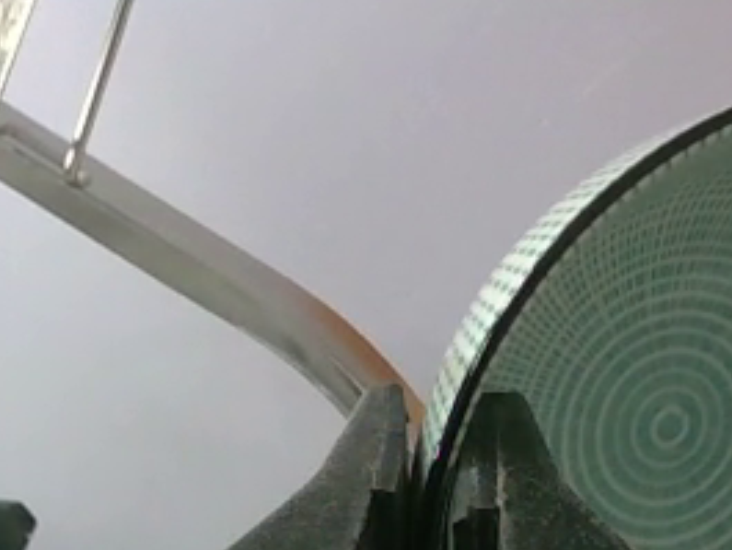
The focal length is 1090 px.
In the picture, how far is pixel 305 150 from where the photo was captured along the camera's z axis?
655mm

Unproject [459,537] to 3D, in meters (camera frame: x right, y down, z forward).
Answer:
(0.008, 0.023, 0.094)

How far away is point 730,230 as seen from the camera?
0.157 meters

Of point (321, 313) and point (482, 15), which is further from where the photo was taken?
point (482, 15)

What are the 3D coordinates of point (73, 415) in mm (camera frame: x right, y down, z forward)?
(-195, 95, 762)

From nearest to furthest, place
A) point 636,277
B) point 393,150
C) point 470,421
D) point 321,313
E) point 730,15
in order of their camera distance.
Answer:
point 470,421
point 636,277
point 321,313
point 730,15
point 393,150

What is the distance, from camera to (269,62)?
64.7cm

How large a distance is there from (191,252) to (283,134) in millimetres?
402

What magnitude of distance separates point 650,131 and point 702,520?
1.465 ft

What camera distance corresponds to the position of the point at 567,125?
0.604 metres

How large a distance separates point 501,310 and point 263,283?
0.146 metres

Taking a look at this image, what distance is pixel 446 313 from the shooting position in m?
0.658

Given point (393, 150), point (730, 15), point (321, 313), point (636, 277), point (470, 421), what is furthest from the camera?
point (393, 150)

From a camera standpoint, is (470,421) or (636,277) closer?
(470,421)

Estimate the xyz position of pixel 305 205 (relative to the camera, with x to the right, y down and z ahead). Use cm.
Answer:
(-3.5, -4.2, 66.6)

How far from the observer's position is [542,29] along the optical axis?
0.593 meters

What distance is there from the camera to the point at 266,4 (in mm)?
637

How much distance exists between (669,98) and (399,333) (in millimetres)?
216

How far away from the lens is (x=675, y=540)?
171mm

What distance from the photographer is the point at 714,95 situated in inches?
22.63

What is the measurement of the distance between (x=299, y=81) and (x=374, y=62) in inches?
1.86

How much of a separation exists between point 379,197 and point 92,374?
0.788 ft

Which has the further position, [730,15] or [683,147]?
[730,15]
